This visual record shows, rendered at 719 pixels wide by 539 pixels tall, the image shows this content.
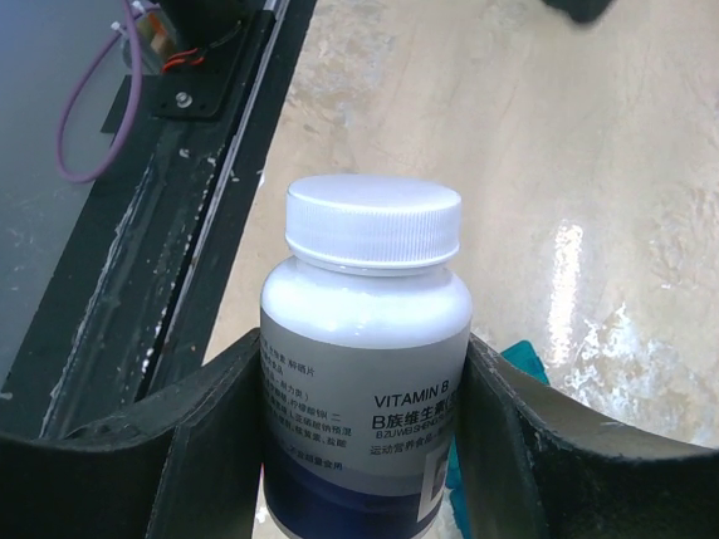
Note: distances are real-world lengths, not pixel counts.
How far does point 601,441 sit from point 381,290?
48 mm

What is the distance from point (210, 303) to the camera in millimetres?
367

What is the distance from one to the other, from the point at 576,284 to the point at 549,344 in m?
0.043

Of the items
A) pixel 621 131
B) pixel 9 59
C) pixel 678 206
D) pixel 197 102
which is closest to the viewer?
pixel 678 206

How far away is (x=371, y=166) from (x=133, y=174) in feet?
0.670

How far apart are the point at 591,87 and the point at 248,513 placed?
372mm

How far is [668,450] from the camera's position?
0.060m

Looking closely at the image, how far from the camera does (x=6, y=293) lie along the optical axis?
1.314ft

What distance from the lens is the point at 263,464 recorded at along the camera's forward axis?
12.5cm

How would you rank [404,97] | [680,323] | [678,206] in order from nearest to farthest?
1. [680,323]
2. [678,206]
3. [404,97]

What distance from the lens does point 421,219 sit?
0.097 m

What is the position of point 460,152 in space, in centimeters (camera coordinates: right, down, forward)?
(7.5, -8.6, 36.7)

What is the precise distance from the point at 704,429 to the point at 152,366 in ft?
1.152

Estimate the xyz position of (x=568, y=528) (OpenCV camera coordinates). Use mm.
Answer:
(28, 35, 65)

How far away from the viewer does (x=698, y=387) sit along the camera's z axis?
273 millimetres

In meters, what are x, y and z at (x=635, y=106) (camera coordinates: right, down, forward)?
(0.197, -0.117, 0.350)

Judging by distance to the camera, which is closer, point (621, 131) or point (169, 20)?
point (621, 131)

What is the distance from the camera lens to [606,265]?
31.1 cm

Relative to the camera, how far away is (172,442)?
69 millimetres

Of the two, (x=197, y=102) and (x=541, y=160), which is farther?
(x=197, y=102)

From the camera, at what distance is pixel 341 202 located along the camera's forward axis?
0.097m

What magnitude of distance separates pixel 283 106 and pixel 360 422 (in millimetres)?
372
